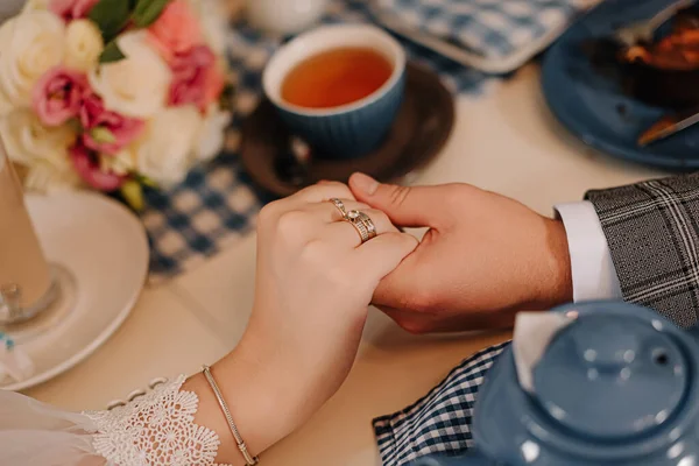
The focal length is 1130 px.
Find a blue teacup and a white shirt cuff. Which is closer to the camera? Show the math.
Blue teacup: pixel (350, 117), depth ≈ 78.5 cm
White shirt cuff: pixel (588, 253), depth ≈ 66.2 cm
Comparison: 66.2 < 78.5
Closer to the camera: white shirt cuff
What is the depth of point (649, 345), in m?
0.481
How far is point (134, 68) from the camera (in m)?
0.767
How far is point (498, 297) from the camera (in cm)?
67.3
